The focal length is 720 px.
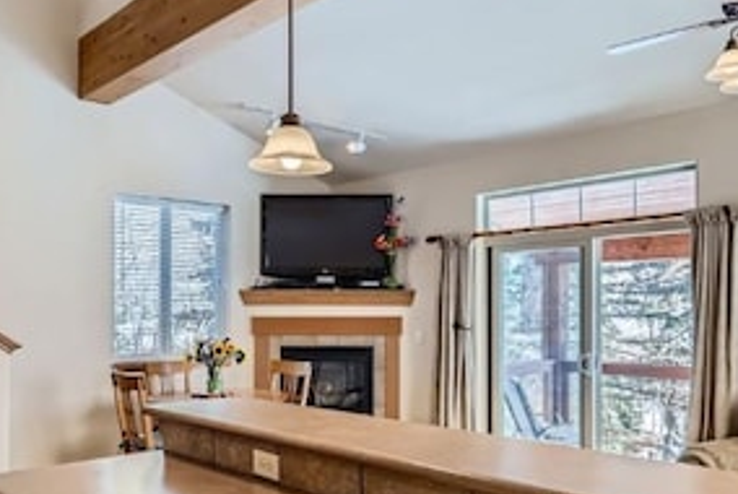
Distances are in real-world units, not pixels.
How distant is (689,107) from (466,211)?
1907mm

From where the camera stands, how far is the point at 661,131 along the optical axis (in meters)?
5.18

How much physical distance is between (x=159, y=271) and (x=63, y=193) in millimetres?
1017

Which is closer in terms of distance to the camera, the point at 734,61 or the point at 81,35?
the point at 734,61

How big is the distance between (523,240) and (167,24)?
321 centimetres

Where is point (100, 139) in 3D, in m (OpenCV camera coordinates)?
(-2.06, -0.80, 5.45)

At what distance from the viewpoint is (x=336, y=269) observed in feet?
21.4

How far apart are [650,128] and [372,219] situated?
2.44 m

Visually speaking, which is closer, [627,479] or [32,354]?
[627,479]

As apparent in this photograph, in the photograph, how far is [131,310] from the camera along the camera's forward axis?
5.58 metres

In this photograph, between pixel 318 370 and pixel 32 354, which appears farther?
pixel 318 370

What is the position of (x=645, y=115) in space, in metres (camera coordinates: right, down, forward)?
(1.90, -0.87, 5.21)

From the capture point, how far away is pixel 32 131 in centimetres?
505

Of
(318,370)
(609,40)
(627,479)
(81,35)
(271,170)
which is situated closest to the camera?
(627,479)

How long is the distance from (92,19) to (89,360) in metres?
2.48

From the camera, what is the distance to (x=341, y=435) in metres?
1.94

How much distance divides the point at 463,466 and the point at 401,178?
5.35 m

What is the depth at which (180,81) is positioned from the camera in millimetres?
5850

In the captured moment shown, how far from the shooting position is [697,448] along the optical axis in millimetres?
4111

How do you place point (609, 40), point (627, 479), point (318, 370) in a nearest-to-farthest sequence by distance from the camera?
point (627, 479) → point (609, 40) → point (318, 370)

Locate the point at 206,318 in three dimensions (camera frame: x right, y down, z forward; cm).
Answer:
(-143, 65, 615)

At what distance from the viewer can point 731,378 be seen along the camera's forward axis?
462cm

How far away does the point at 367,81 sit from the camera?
17.3 ft
